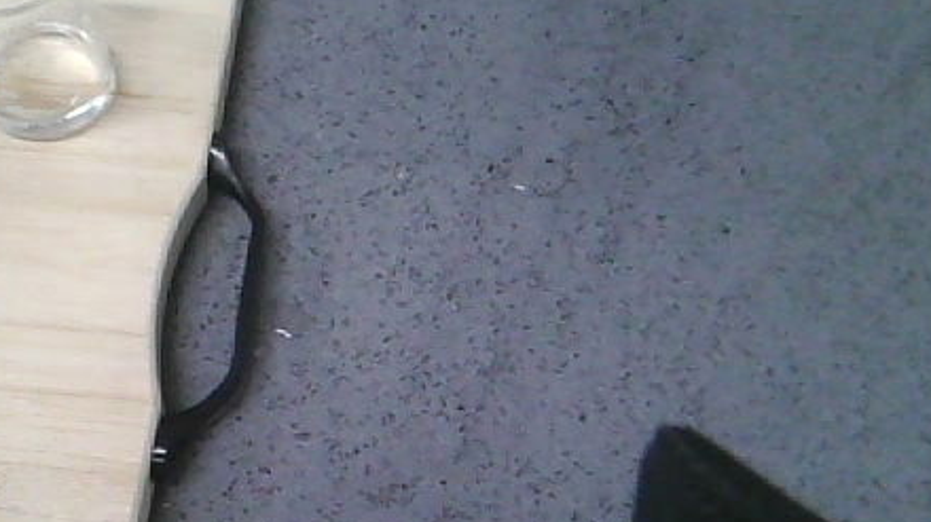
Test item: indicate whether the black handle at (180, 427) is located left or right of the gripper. Pretty sure it's left.
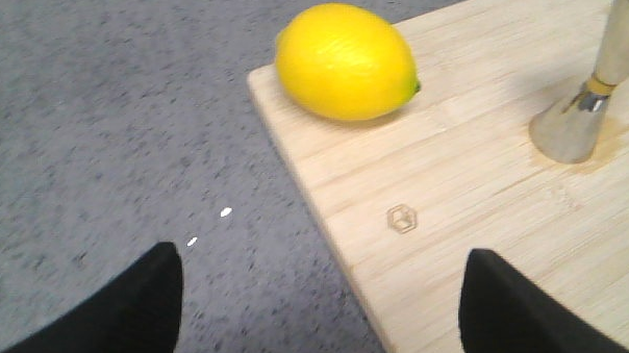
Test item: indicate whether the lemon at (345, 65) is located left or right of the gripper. Pretty sure it's right.
